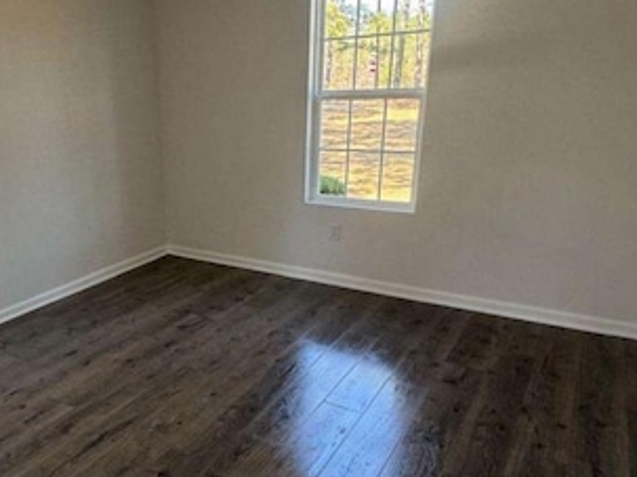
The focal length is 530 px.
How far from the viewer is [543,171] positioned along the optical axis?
11.6 ft

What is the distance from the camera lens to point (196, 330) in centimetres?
327

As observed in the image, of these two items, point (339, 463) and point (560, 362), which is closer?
point (339, 463)

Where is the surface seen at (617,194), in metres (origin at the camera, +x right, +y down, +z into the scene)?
(1.55, -0.22, 3.44)

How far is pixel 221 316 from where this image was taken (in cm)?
352

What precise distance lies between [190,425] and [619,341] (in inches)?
99.0

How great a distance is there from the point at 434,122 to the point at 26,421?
2.98 m

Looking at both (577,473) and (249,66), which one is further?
(249,66)

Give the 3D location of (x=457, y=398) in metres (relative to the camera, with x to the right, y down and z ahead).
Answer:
(0.61, 0.77, 2.73)

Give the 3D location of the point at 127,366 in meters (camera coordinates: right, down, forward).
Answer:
(-1.07, 0.72, 2.77)

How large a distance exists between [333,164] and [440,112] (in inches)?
31.9

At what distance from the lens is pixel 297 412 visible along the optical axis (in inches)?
97.9

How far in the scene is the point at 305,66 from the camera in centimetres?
398

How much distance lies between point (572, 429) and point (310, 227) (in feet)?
7.29

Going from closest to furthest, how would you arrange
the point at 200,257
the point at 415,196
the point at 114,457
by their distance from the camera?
1. the point at 114,457
2. the point at 415,196
3. the point at 200,257

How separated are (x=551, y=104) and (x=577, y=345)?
1.36 m

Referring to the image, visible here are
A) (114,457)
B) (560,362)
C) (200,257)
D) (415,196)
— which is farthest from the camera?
(200,257)

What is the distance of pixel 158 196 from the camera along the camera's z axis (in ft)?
15.3

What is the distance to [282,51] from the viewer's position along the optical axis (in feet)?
13.2

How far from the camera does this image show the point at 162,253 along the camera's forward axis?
4783mm

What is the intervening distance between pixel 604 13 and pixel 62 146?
3314 mm

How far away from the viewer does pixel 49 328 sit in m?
3.17

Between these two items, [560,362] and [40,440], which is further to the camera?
[560,362]
